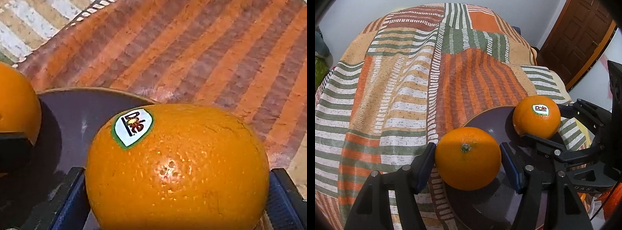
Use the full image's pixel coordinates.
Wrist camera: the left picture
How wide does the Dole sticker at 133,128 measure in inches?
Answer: 0.5 inches.
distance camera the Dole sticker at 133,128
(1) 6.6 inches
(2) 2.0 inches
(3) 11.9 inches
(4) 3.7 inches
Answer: (4) 3.7 inches
